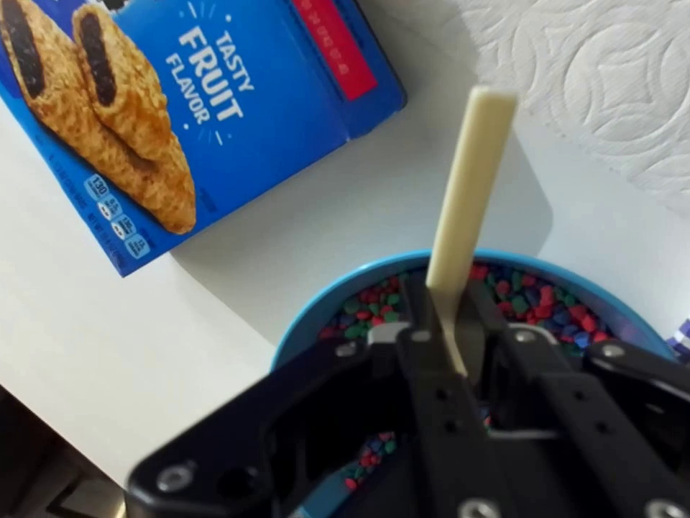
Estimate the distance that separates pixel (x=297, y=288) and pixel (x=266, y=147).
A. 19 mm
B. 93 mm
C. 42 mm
B
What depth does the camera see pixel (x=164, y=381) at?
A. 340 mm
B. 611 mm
A
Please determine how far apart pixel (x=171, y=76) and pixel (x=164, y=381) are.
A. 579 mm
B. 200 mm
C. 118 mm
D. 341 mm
B
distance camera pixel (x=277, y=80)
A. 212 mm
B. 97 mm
A
